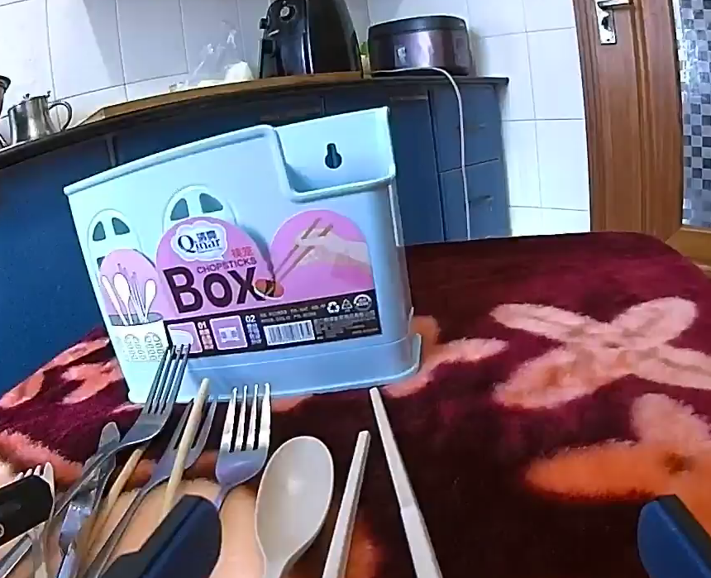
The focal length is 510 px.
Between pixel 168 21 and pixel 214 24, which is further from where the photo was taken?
pixel 214 24

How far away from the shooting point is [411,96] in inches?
48.12

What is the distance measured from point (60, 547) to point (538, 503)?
0.177 metres

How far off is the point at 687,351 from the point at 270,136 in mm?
243

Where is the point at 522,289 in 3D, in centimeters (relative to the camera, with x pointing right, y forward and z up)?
(12.1, 35.6, 0.1)

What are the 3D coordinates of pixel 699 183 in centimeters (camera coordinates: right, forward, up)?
(96.1, 118.6, 33.5)

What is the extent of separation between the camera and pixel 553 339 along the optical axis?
0.890 feet

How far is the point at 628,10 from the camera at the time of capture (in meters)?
1.131

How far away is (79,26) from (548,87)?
136.8 cm

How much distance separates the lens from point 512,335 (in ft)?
0.939

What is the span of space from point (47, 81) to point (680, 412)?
4.479ft

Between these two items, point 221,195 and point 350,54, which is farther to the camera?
point 350,54

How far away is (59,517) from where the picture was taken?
17.8cm

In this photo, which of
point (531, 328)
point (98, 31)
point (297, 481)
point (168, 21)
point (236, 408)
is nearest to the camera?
point (297, 481)

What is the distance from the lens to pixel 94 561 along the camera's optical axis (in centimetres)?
15.3

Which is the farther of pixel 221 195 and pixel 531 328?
pixel 531 328

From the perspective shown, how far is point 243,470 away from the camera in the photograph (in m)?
0.197

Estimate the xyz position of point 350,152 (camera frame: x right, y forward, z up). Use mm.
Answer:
(-4, 288, 79)

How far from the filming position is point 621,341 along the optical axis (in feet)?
0.840

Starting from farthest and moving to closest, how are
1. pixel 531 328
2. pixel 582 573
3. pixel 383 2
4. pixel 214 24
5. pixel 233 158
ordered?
pixel 383 2
pixel 214 24
pixel 531 328
pixel 233 158
pixel 582 573

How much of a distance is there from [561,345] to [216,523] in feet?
0.714

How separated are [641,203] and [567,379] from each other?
1.347 metres

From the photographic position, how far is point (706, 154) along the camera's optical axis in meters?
1.144
